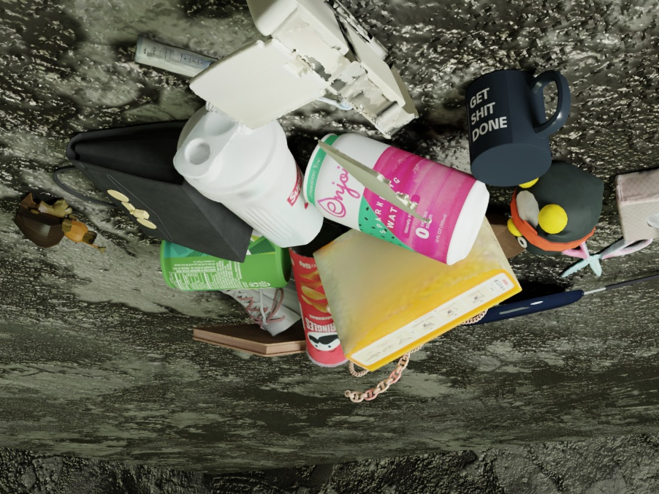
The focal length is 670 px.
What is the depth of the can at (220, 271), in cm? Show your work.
Opposite edges: (159, 263), (289, 257)
True size across the line of sight: about 16.1 cm
Size in pixels = sqrt((289 - 159)^2 + (263 - 257)^2) = 130 px
Distance from the camera = focal length * true size / size in pixels = 670 * 16.1 / 130 = 83.0 cm
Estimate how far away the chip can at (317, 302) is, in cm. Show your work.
Opposite edges: (325, 219), (324, 366)
True size across the line of sight: about 19.7 cm
Size in pixels = sqrt((325 - 324)^2 + (366 - 219)^2) = 147 px
Distance from the camera = focal length * true size / size in pixels = 670 * 19.7 / 147 = 89.8 cm
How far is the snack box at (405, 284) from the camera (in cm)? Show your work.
Opposite edges: (332, 316), (495, 234)
True size across the line of sight: about 20.0 cm
Size in pixels = sqrt((495 - 332)^2 + (316 - 234)^2) = 182 px
Distance from the camera = focal length * true size / size in pixels = 670 * 20.0 / 182 = 73.6 cm
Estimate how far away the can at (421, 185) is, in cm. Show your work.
Opposite edges: (307, 163), (480, 227)
True size across the line of sight: about 17.9 cm
Size in pixels = sqrt((480 - 307)^2 + (227 - 163)^2) = 184 px
Distance from the camera = focal length * true size / size in pixels = 670 * 17.9 / 184 = 65.2 cm
